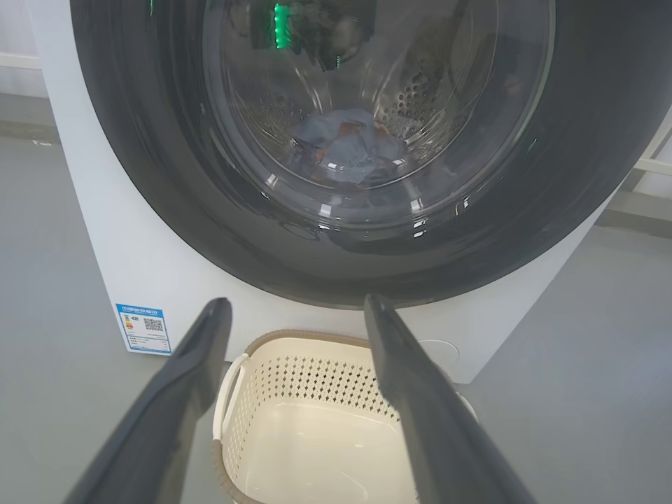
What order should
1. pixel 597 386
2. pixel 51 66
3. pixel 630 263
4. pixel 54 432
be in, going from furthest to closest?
pixel 630 263
pixel 597 386
pixel 54 432
pixel 51 66

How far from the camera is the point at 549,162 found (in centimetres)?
30.2

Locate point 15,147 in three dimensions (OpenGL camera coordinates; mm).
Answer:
(-910, 297, -857)

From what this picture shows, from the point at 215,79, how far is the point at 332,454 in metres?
0.482

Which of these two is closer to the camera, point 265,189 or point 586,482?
point 265,189

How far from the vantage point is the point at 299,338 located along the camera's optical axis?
0.453 m

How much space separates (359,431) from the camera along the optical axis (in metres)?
0.502

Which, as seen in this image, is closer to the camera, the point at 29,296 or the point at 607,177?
the point at 607,177

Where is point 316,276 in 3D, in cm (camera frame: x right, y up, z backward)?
(-2.1, -2.7, -36.6)

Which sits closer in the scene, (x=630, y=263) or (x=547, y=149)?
(x=547, y=149)

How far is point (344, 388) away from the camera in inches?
19.82

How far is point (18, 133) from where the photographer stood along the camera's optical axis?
0.865m

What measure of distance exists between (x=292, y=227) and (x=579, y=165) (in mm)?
260

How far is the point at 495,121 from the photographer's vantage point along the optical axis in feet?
1.049

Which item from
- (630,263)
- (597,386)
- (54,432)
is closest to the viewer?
(54,432)

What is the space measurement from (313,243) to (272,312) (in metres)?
0.146

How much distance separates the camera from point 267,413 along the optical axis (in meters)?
0.490

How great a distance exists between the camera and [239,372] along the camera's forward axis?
0.403 m

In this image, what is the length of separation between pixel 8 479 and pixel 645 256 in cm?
147.7

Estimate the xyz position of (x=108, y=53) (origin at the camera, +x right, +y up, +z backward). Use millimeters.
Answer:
(-168, 147, -229)

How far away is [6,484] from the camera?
350 millimetres

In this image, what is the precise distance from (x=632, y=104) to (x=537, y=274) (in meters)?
0.216

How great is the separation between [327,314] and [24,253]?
621 mm
